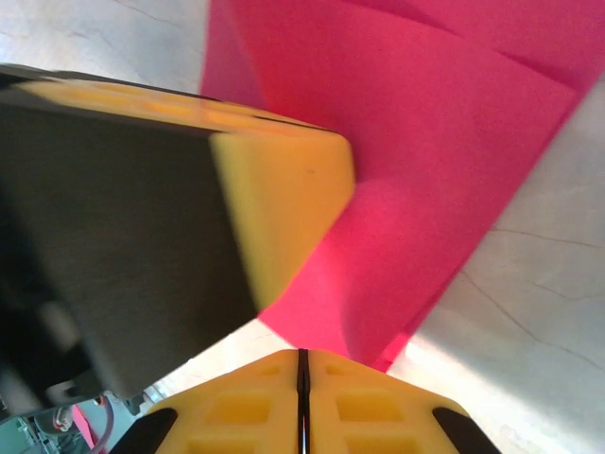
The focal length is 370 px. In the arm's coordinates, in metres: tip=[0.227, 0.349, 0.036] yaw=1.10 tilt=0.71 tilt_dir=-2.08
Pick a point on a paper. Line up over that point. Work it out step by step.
Paper: pixel (435, 161)
Where the gripper would land: (358, 319)
Error right in the image ≈ 0.017 m
Error up in the image ≈ 0.050 m
Image right, in the arm's axes = (cos(yaw), sin(yaw)) = (cos(1.10), sin(1.10)) = (0.454, 0.891)
Image up, in the arm's axes = (-sin(yaw), cos(yaw)) = (-0.891, 0.454)
Move = error right × image right + error up × image up = 0.017 × (0.454, 0.891) + 0.050 × (-0.891, 0.454) = (-0.037, 0.038) m
Target = tip + move = (0.227, 0.349) + (-0.037, 0.038) = (0.190, 0.387) m
Length of the move = √((-0.037)² + 0.038²) = 0.053 m
Lined up to begin with (within 0.02 m)? 0.053 ≥ 0.02, so no
